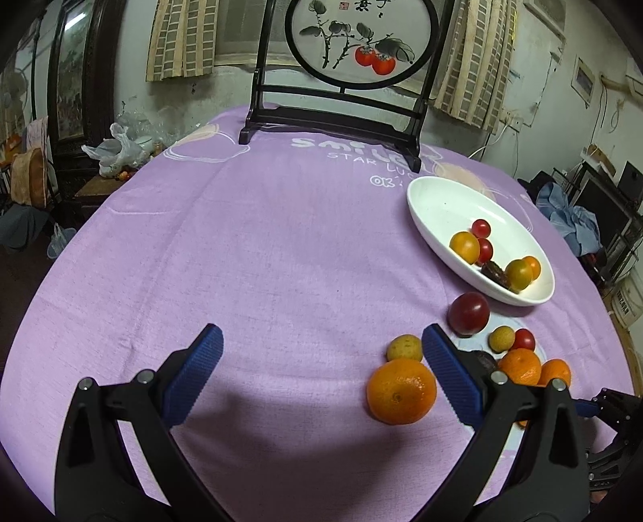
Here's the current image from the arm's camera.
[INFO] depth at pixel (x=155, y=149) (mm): 887
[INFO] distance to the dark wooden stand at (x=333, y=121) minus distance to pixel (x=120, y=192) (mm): 230
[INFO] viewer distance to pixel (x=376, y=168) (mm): 394
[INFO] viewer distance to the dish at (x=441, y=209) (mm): 340
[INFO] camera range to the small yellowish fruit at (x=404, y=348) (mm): 151
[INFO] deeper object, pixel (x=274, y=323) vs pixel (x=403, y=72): pixel (x=403, y=72)
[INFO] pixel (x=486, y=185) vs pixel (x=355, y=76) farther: pixel (x=486, y=185)
